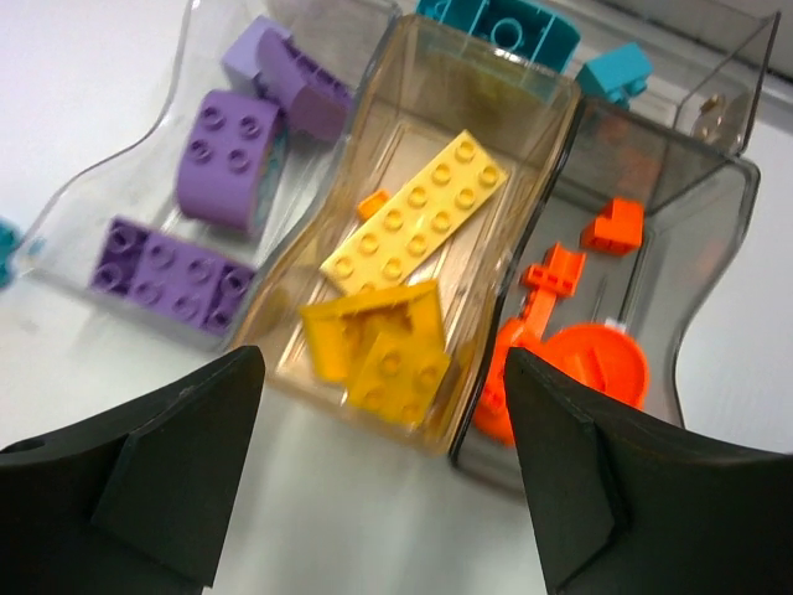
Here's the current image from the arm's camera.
Which is closest to the pincers, the yellow lego at pixel (376, 259) or the purple lego at pixel (238, 127)?
A: the purple lego
B: the yellow lego
B
Find the left/right offset of the purple brick at pixel (177, 279) relative to the tips of the gripper.
A: 3 inches right
B: 3 inches left
B
how much further does the gripper need to advance to be level with the purple brick at pixel (177, 279)
A: 1 inch
B: 2 inches
B
